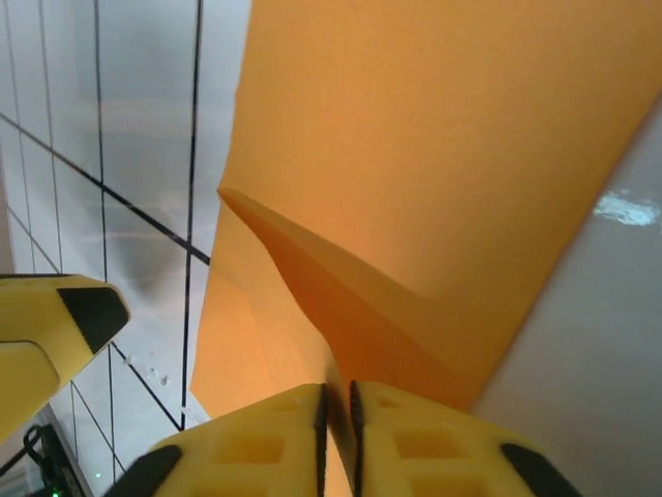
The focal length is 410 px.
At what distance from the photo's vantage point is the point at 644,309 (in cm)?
6.5

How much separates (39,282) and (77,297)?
2.3cm

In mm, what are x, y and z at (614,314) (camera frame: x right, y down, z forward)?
(48, 10, 68)

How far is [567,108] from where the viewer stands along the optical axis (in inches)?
2.70

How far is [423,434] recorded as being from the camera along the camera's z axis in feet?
0.229

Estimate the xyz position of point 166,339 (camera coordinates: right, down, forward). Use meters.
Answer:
(-0.081, 0.042, 0.201)

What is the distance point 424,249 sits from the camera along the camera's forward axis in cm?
9.2

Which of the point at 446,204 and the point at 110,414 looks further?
the point at 110,414

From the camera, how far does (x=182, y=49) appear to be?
150 mm

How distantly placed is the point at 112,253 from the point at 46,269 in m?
0.183

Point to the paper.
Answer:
[434,145]

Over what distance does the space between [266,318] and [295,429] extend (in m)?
0.071

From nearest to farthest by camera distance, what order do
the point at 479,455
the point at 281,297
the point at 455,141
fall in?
1. the point at 479,455
2. the point at 455,141
3. the point at 281,297

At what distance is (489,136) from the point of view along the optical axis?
0.078 meters

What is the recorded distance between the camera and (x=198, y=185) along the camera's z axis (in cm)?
15.7

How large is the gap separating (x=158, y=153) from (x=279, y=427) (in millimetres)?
144

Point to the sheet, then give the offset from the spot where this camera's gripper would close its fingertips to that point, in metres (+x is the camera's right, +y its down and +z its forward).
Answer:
(338, 409), offset (0.000, 0.002, 0.002)

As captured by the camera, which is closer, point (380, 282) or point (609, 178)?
point (609, 178)

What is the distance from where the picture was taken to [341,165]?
0.105 metres
